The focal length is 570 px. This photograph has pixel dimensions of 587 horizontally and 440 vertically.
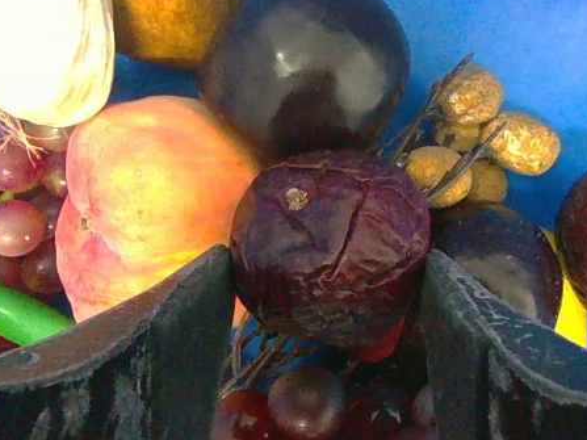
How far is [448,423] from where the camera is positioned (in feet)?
0.32

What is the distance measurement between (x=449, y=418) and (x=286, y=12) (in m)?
0.11

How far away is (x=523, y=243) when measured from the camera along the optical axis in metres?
0.17

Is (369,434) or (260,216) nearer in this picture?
(260,216)

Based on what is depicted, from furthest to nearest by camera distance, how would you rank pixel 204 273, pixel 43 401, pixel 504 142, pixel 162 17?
pixel 504 142 > pixel 162 17 > pixel 204 273 > pixel 43 401

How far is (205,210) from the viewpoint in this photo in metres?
0.16

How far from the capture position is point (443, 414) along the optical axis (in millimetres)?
101

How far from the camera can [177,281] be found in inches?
4.61

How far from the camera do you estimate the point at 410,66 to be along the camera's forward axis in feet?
0.54

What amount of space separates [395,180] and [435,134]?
0.219 feet

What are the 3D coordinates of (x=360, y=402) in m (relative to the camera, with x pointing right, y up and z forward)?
(0.019, -0.051, 0.161)

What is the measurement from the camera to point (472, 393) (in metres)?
0.08

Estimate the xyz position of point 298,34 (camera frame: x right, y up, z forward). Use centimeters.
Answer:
(0.2, 4.9, 14.8)

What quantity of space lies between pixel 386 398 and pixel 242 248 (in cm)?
6.6

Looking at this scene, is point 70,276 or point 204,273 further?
point 70,276

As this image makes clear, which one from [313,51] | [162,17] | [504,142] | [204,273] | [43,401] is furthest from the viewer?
[504,142]

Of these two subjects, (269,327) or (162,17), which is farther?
(162,17)

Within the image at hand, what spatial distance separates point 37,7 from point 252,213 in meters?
0.08

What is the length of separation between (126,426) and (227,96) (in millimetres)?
100

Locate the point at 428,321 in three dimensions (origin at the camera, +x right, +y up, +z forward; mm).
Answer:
(29, -22, 121)

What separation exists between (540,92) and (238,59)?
103 mm

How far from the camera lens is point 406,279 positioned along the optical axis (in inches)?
5.05

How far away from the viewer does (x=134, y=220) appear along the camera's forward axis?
15.4 centimetres
